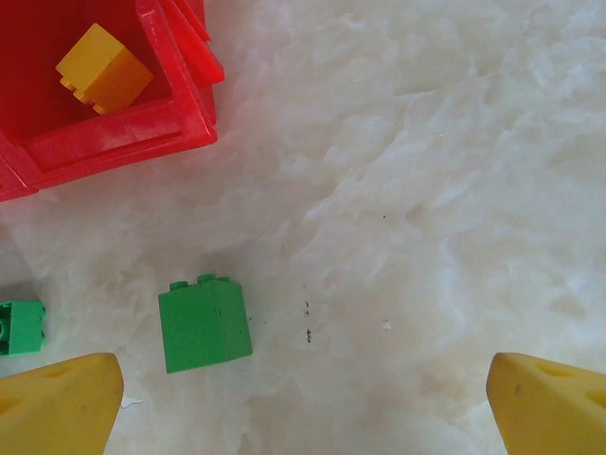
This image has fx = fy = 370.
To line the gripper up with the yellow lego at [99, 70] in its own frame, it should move 122 mm left and 63 mm up.
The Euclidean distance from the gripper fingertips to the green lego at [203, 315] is 95 mm.
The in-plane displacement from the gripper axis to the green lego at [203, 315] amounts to 47 mm left and 39 mm down.
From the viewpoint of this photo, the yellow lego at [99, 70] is 221 mm away.
